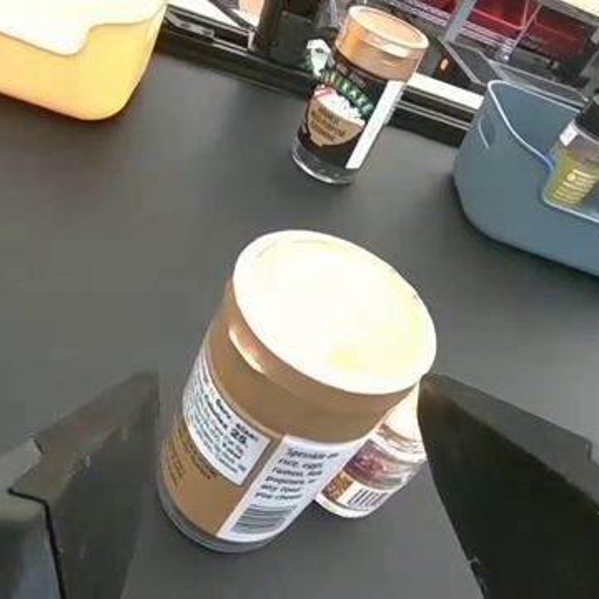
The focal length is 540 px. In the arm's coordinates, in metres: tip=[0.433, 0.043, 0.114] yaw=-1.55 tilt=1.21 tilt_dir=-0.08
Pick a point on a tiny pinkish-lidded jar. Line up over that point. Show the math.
Tiny pinkish-lidded jar: pixel (375, 470)
Where the gripper would land: below the image
Error right in the image ≈ 0.063 m
Error up in the image ≈ 0.039 m
Image right, in the arm's axes = (cos(yaw), sin(yaw)) = (cos(-1.55), sin(-1.55)) = (0.021, -1.000)
Image up, in the arm's axes = (-sin(yaw), cos(yaw)) = (1.000, 0.021)
Move = error right × image right + error up × image up = 0.063 × (0.021, -1.000) + 0.039 × (1.000, 0.021) = (0.040, -0.062) m
Goal = tip + move = (0.433, 0.043) + (0.040, -0.062) = (0.473, -0.019) m
Length of the move = √(0.040² + (-0.062)²) = 0.074 m
Already lined up (within 0.02 m)? 0.074 ≥ 0.02, so no
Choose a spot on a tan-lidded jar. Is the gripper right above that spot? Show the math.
Tan-lidded jar: pixel (306, 391)
Where the gripper would land: below the image
Error right in the image ≈ 0.009 m
Error up in the image ≈ 0.013 m
Image right, in the arm's axes = (cos(yaw), sin(yaw)) = (cos(-1.55), sin(-1.55)) = (0.021, -1.000)
Image up, in the arm's axes = (-sin(yaw), cos(yaw)) = (1.000, 0.021)
Move = error right × image right + error up × image up = 0.009 × (0.021, -1.000) + 0.013 × (1.000, 0.021) = (0.013, -0.009) m
Goal = tip + move = (0.433, 0.043) + (0.013, -0.009) = (0.446, 0.034) m
Length of the move = √(0.013² + (-0.009)²) = 0.016 m
Lined up (within 0.02 m)? 0.016 < 0.02, so yes
